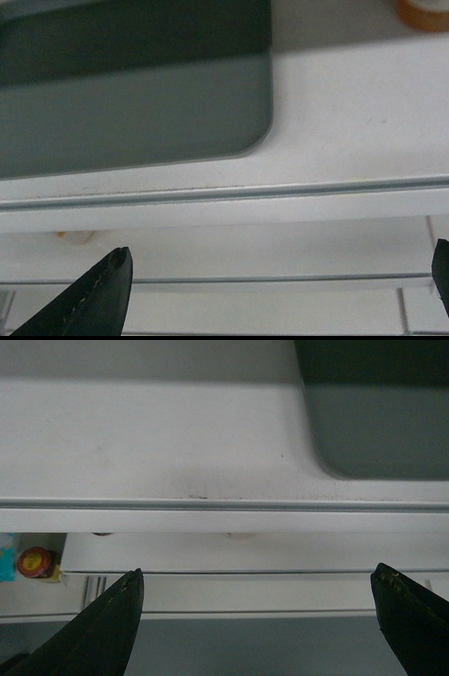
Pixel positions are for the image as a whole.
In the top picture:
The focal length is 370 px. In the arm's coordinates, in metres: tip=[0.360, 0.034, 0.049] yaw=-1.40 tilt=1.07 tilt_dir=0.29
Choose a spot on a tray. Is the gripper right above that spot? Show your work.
Tray: pixel (119, 83)
Where the gripper would land: (307, 332)
Gap right in the image ≈ -0.160 m
Gap up in the image ≈ 0.216 m
Image right, in the arm's axes = (cos(yaw), sin(yaw)) = (cos(-1.40), sin(-1.40)) = (0.170, -0.985)
Image up, in the arm's axes = (-sin(yaw), cos(yaw)) = (0.985, 0.170)
Move = gap right · image right + gap up · image up = -0.160 · (0.170, -0.985) + 0.216 · (0.985, 0.170) = (0.186, 0.194) m
New position = tip + move = (0.360, 0.034) + (0.186, 0.194) = (0.546, 0.228) m
Distance to move = √(0.186² + 0.194²) = 0.269 m
Lined up (within 0.02 m)? 0.269 ≥ 0.02, so no
